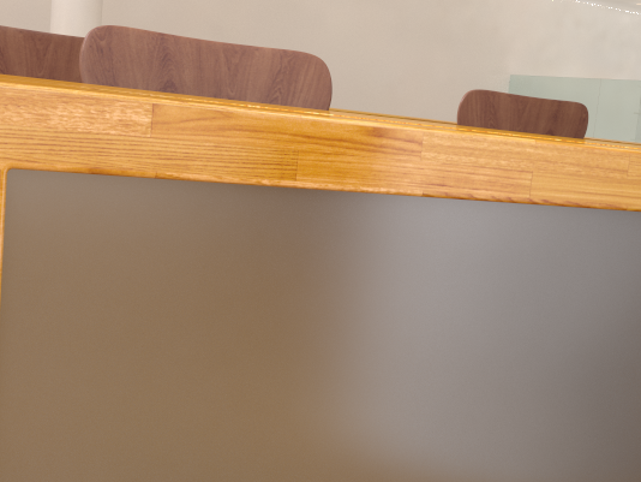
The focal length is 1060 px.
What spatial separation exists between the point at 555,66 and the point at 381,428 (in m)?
13.7

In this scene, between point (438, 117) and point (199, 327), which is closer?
point (199, 327)

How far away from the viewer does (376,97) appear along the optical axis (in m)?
12.9

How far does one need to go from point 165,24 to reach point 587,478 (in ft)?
37.1

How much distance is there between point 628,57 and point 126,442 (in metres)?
14.6

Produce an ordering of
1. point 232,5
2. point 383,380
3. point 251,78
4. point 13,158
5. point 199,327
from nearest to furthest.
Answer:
point 13,158 → point 199,327 → point 383,380 → point 251,78 → point 232,5

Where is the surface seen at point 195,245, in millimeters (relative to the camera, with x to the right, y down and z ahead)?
(-81, 3, 711)

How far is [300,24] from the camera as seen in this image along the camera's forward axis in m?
12.4

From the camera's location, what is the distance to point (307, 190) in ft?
2.42

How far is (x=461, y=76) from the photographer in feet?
43.9

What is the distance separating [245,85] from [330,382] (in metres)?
0.97

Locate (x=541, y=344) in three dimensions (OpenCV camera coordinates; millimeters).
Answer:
(179, 83, 845)

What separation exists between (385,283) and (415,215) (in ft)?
0.18

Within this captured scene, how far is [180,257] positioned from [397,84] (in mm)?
12498

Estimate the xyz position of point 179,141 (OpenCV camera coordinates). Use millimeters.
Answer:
(-88, -62, 687)

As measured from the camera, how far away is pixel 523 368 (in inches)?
33.1

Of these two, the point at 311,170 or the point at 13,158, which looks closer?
the point at 13,158

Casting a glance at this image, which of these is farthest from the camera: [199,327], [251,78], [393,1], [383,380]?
[393,1]

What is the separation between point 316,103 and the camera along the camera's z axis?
67.1 inches

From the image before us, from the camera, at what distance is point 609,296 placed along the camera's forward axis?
0.87 meters

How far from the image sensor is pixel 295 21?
12.3m

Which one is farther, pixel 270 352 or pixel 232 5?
pixel 232 5

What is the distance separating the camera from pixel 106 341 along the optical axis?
2.28ft
